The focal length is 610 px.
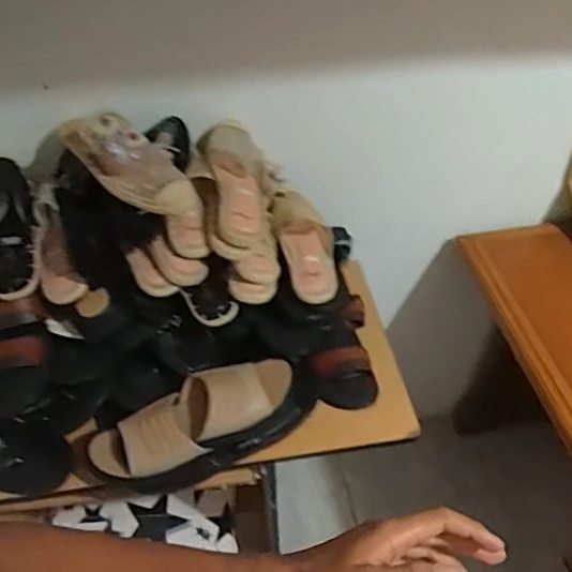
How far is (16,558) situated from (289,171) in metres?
0.79

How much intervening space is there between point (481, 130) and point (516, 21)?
7.84 inches

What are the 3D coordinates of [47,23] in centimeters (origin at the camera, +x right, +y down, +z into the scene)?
(-28.9, -31.9, 74.0)

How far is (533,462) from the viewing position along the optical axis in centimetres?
163.7

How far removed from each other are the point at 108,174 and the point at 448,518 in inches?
22.93

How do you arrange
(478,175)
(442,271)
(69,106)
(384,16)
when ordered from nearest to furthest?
(384,16), (69,106), (478,175), (442,271)

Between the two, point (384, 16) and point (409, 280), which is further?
point (409, 280)

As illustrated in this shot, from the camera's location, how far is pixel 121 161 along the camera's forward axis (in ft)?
2.50

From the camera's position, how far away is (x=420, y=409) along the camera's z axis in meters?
1.64

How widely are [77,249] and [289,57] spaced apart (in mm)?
398

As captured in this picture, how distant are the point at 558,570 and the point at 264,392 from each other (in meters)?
1.05

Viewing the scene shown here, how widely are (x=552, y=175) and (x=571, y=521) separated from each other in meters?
0.90

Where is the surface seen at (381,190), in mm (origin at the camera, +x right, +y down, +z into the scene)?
(180, -180, 1146)

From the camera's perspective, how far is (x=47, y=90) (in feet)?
2.85

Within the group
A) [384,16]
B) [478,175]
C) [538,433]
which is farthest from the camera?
[538,433]

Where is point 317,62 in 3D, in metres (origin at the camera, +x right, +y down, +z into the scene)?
(0.046, -0.322, 0.879)

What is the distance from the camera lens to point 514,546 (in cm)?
150.6

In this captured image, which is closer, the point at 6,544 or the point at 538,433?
the point at 6,544

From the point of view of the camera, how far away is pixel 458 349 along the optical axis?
1448 millimetres

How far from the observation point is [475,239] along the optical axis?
4.066ft

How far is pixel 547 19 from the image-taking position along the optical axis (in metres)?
0.92

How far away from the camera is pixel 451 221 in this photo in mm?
1215

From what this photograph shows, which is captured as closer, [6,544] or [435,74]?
[6,544]
